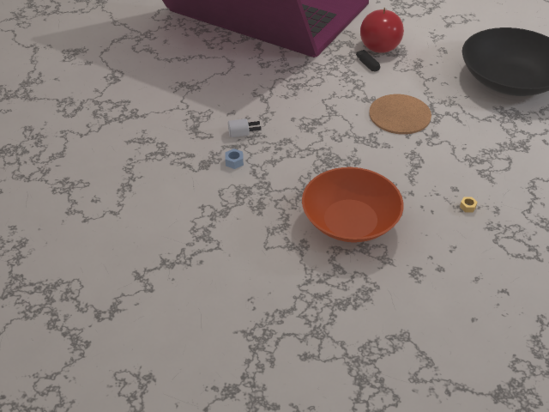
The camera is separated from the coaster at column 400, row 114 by 42.3 inches.
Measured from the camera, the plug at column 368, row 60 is 45.7 inches away.
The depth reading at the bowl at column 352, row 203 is 37.0 inches.
